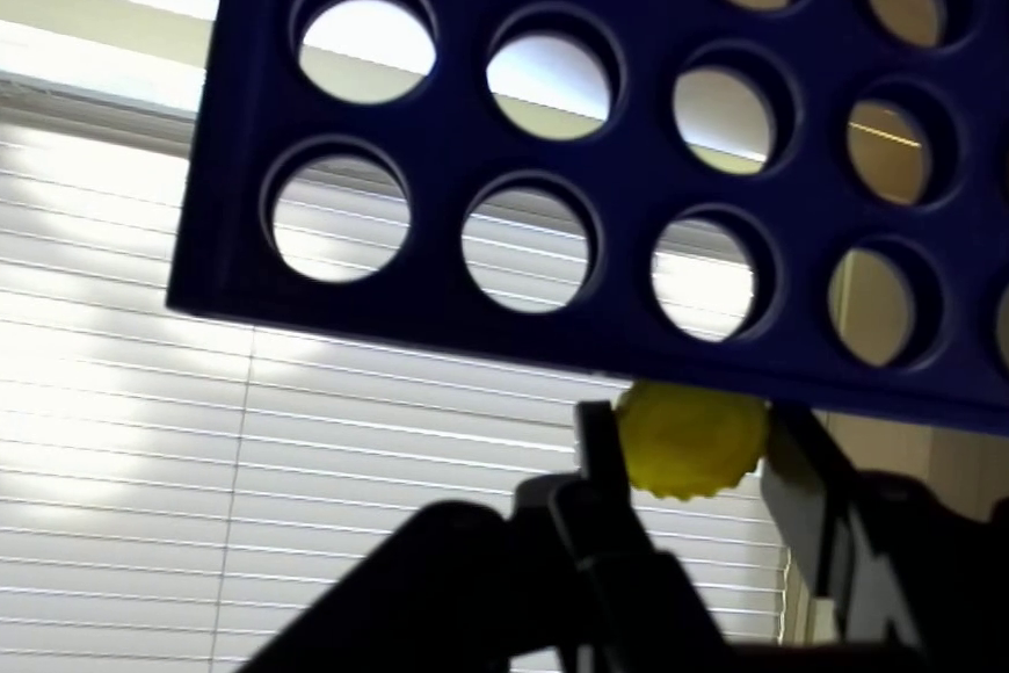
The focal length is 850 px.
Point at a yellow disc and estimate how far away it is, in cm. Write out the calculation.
Position in the image: (694, 429)
Opposite edges: (680, 498), (696, 387)
Size in pixels = sqrt((696 - 680)**2 + (498 - 387)**2) = 112 px
True size ~ 2.1 cm
Distance from the camera = focal length * true size / size in pixels = 850 * 2.1 / 112 = 15.9 cm
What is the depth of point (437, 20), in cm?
15.4
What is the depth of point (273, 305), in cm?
14.6
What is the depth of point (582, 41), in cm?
16.6
